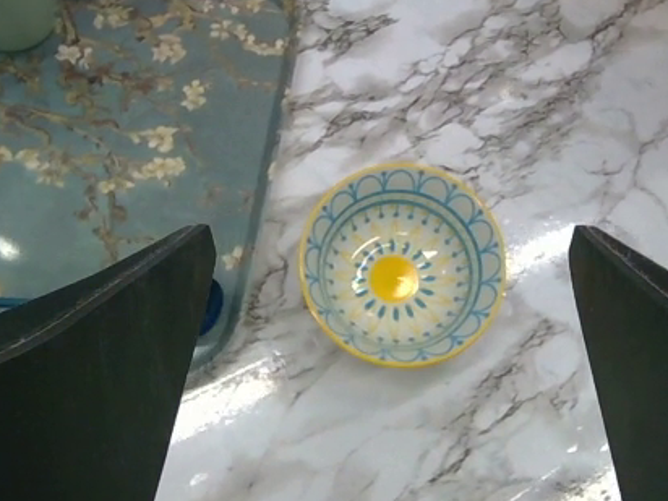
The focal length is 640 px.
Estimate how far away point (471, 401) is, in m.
0.391
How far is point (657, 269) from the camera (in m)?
0.113
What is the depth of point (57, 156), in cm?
41.4
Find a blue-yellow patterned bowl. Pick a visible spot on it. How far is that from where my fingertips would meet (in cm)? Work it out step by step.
Where the fingertips would meet: pixel (390, 242), depth ≈ 14.9 cm
Blue-yellow patterned bowl: pixel (401, 252), depth ≈ 41.6 cm
Ahead = object depth - fingertip depth = 41.6 - 14.9 = 26.7 cm
Right of the fingertips ≈ -0.4 cm
Down from the fingertips ≈ 4.0 cm
Distance = √(ahead² + right² + down²) = √(26.7² + (-0.4)² + 4.0²) = 27.0 cm
